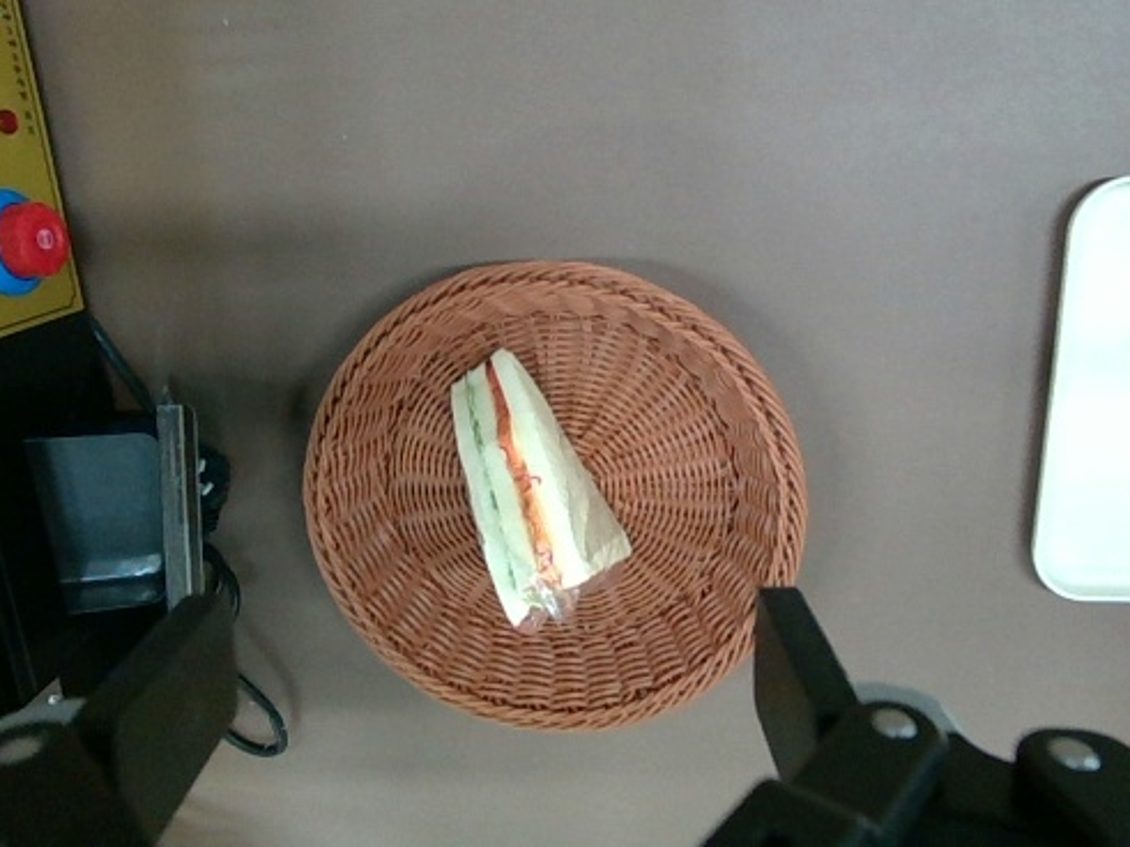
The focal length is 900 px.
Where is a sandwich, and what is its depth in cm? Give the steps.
Pixel: (525, 493)
Opposite edges: (474, 517), (577, 456)
Size in pixels = sqrt((577 - 474)^2 + (517 - 456)^2) = 120 px
Physical size: about 6.7 cm
Distance = focal length * physical size / size in pixels = 900 * 6.7 / 120 = 50.2 cm
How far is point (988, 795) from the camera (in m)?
0.100
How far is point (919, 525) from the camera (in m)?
0.563
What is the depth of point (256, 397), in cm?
56.9
